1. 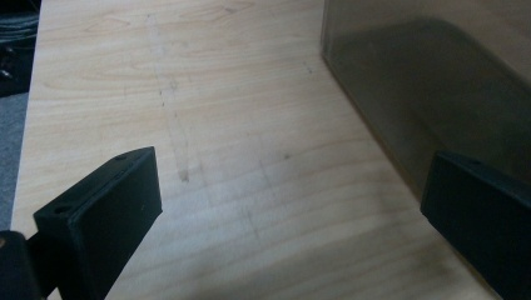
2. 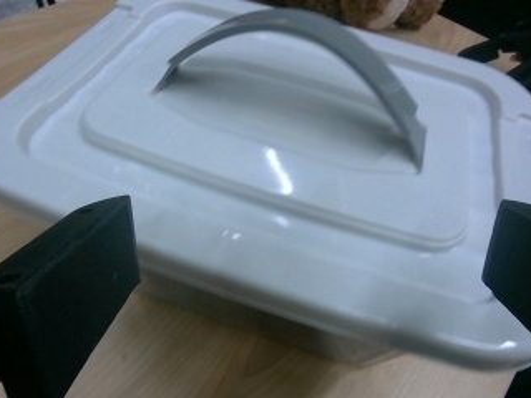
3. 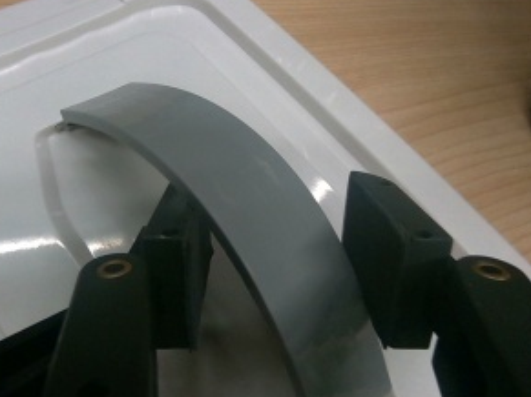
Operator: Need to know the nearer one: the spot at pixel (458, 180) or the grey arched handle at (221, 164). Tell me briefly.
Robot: The grey arched handle at (221, 164) is nearer the lens.
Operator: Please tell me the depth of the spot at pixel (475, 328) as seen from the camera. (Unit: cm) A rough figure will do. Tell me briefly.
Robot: I'd estimate 6 centimetres.
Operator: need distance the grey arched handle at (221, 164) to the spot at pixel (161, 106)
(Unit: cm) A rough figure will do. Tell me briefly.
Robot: That's roughly 2 centimetres.
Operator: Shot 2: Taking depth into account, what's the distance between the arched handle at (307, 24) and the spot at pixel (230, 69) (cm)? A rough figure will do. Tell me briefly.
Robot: It comes to 6 centimetres.
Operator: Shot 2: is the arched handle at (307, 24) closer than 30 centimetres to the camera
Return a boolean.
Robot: True
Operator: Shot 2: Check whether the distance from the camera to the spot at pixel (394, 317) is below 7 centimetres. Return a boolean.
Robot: False
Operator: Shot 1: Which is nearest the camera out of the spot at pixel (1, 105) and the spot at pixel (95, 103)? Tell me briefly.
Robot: The spot at pixel (95, 103) is in front.
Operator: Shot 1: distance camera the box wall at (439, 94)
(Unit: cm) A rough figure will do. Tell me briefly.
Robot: I'd estimate 10 centimetres.
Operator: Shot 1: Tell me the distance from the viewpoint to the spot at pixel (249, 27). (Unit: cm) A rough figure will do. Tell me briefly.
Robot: I'd estimate 21 centimetres.
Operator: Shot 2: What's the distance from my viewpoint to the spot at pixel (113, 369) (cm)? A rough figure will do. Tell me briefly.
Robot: 22 centimetres from the camera.
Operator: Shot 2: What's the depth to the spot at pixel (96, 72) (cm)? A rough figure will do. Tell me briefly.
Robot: About 18 centimetres from the camera.
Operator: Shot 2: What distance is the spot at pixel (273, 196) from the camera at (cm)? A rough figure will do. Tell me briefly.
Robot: It's roughly 14 centimetres from the lens.
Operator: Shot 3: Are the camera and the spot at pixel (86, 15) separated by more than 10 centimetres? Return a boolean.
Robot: True
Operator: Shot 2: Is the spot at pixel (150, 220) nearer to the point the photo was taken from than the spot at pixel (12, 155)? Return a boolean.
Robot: True
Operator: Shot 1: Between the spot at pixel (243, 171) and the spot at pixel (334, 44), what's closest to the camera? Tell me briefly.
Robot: Pretty sure it's the spot at pixel (243, 171).
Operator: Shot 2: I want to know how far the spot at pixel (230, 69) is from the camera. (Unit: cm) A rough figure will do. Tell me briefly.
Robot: Looks like 19 centimetres.
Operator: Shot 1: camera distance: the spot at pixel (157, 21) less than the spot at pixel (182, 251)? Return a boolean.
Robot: False
